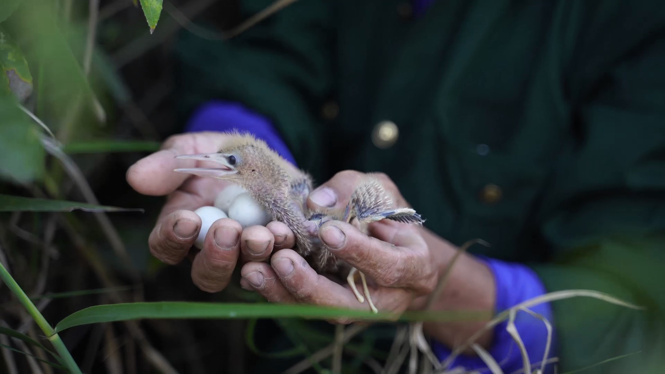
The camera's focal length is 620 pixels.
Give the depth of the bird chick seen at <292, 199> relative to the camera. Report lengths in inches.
17.6 inches
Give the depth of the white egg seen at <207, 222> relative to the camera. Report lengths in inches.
15.7 inches
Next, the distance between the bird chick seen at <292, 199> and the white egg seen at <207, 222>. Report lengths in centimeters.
7.3 centimeters
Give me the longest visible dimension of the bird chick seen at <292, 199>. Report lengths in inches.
6.9 inches
